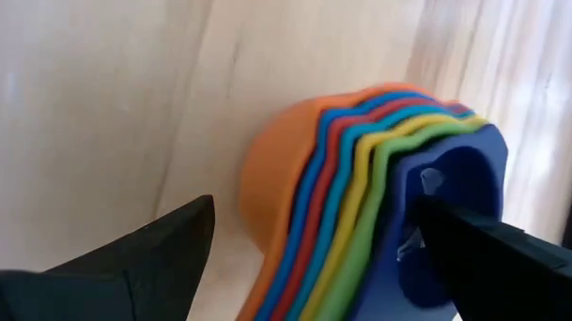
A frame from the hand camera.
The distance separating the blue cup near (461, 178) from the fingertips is 1.9in.
